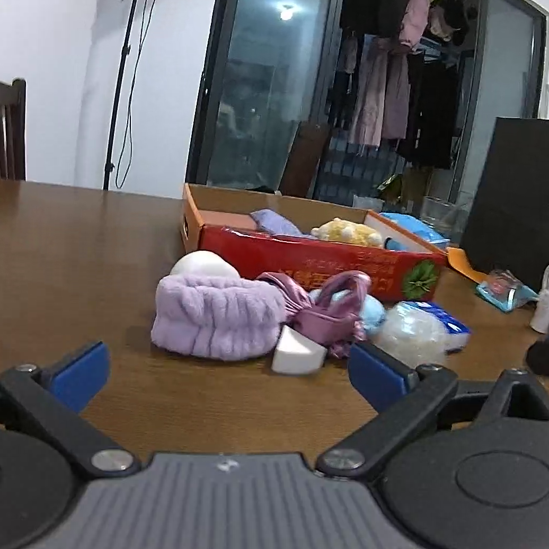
For a two-finger grasp, how wide is the fluffy pale-purple towel in cm? Format: JSON
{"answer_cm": 6.3}

What does the fluffy pale-purple towel measure lengthwise in cm? Format: JSON
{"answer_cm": 9.6}

Report the point-to-point distance between the purple headband at 327,323 and the cardboard box at 400,275. In cm, please. Format: JSON
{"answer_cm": 16.3}

Say the depth of the purple headband at 327,323. In cm, please. Format: JSON
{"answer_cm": 30.2}

